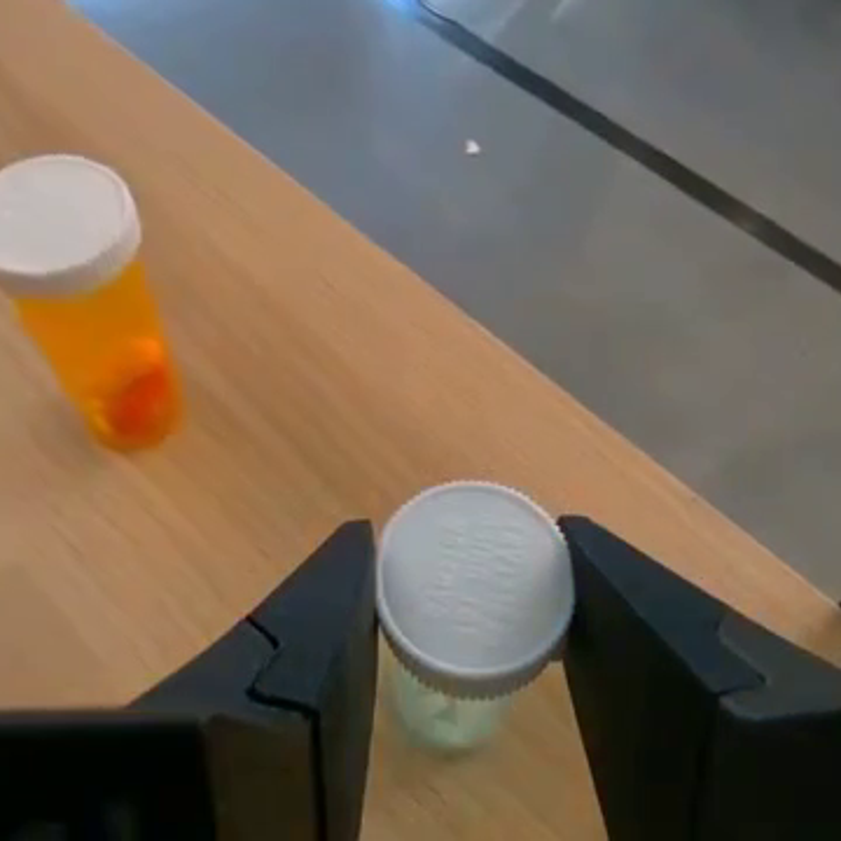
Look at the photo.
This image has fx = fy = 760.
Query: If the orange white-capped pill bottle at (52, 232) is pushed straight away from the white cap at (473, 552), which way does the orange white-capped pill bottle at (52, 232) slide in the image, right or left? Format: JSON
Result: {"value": "left"}
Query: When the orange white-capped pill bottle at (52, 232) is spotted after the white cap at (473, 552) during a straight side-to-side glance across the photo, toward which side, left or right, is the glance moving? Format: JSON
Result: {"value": "left"}
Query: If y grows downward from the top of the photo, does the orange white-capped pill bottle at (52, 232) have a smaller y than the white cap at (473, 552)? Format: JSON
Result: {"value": "yes"}
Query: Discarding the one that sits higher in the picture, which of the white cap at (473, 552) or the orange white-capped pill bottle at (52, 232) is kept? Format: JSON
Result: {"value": "the white cap"}
